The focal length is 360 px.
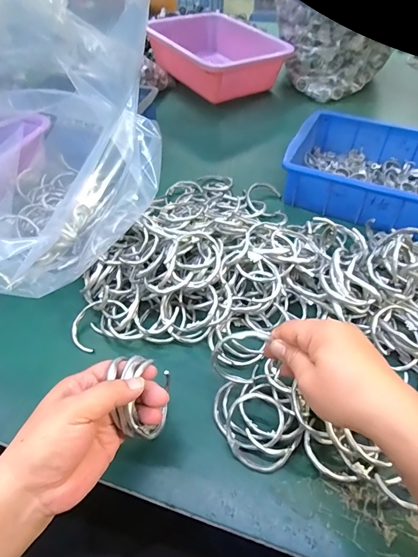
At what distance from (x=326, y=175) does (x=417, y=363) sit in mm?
257

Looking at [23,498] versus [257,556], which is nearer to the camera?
[23,498]

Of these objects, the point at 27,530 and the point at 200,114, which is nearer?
the point at 27,530

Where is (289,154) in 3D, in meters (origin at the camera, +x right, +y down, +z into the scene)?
(0.114, -0.176, 0.514)

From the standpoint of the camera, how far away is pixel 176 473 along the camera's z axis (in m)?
0.325

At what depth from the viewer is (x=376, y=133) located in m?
0.567

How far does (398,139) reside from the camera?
558 mm

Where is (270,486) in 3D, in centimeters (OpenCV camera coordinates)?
(5.3, 17.8, 31.2)

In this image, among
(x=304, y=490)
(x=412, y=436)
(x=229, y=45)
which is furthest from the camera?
(x=229, y=45)

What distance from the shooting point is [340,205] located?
505mm

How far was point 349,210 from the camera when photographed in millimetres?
504

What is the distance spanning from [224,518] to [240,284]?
22.3 cm

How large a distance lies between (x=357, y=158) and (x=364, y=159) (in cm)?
1.1

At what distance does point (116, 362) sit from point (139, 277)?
0.120m

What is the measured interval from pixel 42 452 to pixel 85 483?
4.6cm

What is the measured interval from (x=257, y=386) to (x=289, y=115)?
0.584 m

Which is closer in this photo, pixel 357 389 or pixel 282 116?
pixel 357 389

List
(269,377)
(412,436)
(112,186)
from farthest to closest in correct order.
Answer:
(112,186) > (269,377) > (412,436)

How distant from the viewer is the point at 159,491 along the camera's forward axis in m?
0.314

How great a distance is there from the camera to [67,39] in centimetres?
65.7

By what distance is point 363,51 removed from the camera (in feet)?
2.340

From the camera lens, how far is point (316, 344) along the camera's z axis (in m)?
0.261

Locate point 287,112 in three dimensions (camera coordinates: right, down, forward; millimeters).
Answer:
(161, -339, 740)
